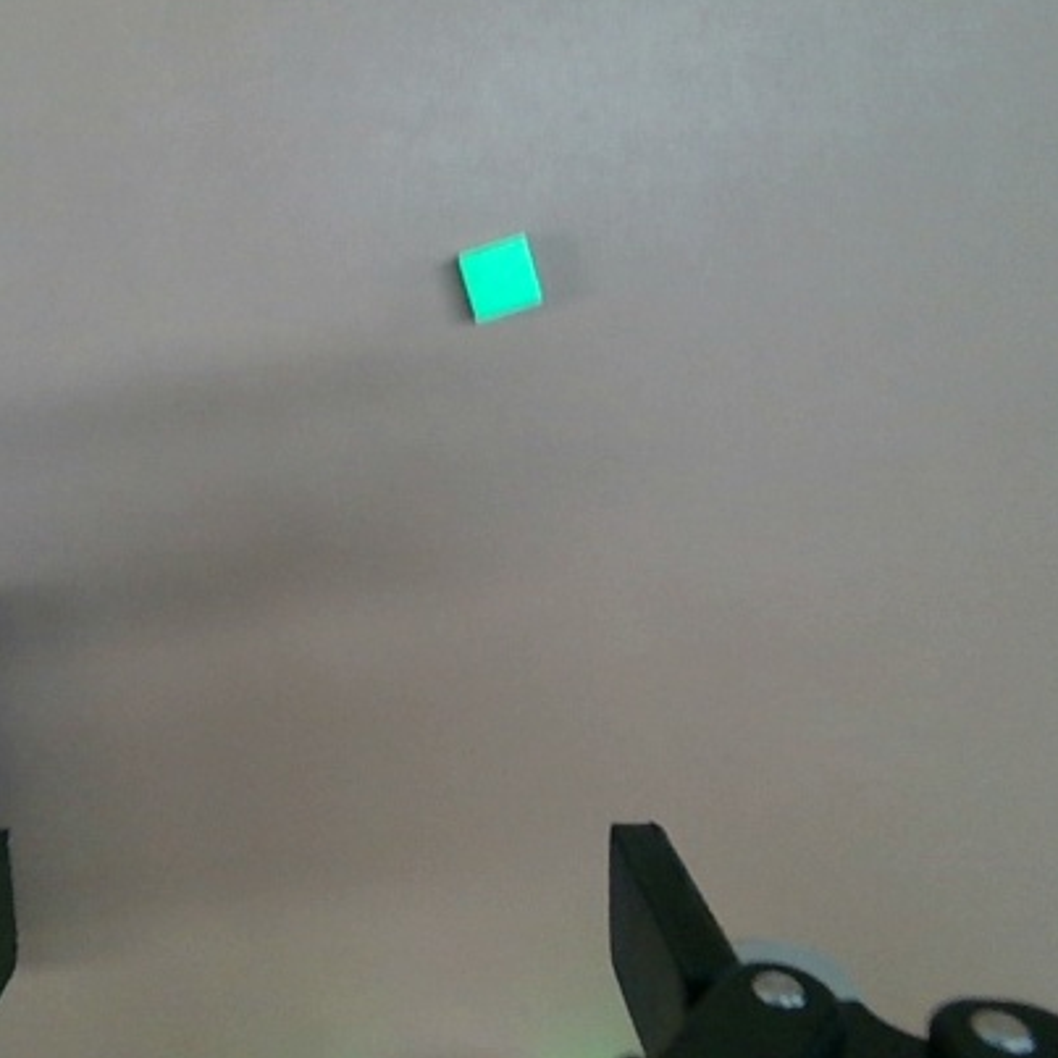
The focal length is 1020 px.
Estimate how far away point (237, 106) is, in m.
0.54
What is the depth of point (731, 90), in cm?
52.0
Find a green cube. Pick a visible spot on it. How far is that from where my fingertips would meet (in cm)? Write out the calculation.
Where the fingertips would meet: at (312, 843), depth ≈ 16.4 cm
Green cube: at (497, 271), depth ≈ 52.5 cm
Ahead = object depth − fingertip depth = 52.5 − 16.4 = 36.1 cm
Right of the fingertips ≈ 7.2 cm
Down from the fingertips ≈ -16.4 cm
Total distance = √(ahead² + right² + down²) = √(36.1² + 7.2² + (-16.4)²) = 40.3 cm
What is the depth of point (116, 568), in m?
0.60
